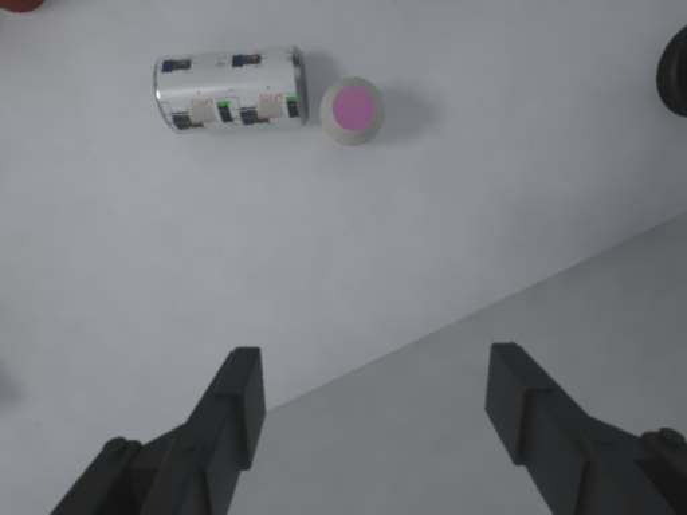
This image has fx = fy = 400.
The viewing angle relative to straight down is 16°.
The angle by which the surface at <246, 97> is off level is 16°.
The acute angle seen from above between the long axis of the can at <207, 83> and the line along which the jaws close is 3°.
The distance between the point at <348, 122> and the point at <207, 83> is 12.9 centimetres.
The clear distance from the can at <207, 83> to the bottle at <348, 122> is 1.5 centimetres.
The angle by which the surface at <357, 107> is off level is 0°.
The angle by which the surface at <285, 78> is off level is 5°.
